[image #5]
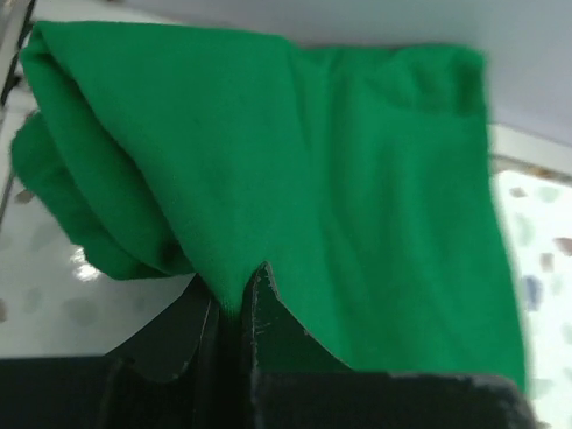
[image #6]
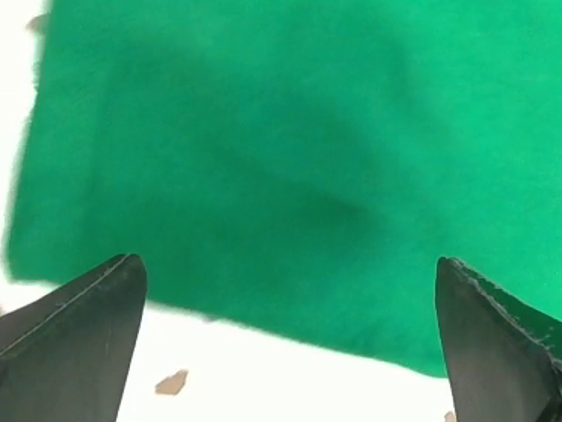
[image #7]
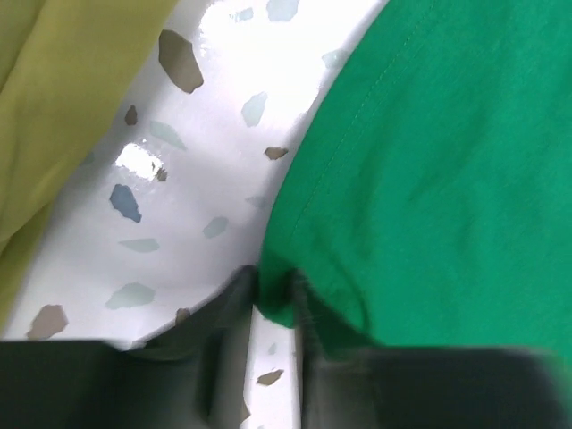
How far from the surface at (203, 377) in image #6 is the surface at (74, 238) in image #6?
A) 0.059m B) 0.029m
A
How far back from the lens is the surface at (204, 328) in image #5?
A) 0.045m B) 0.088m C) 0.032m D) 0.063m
B
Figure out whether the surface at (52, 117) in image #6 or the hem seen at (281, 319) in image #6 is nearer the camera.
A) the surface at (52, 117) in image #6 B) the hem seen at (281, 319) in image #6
A
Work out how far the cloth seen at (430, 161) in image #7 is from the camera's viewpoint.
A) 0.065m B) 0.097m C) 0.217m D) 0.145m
D
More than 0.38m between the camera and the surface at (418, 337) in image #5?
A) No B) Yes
A
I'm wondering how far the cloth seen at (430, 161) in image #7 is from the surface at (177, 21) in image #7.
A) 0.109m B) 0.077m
A
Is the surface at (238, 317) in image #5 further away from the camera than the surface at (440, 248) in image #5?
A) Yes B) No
B
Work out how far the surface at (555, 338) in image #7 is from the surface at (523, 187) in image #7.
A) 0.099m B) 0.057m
A
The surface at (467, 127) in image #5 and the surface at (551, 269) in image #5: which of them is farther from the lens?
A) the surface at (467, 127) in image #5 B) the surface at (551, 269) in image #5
B
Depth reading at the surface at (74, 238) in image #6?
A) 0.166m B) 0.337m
A
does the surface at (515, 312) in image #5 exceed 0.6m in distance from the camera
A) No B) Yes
A
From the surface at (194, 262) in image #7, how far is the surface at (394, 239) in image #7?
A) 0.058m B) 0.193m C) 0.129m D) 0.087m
D
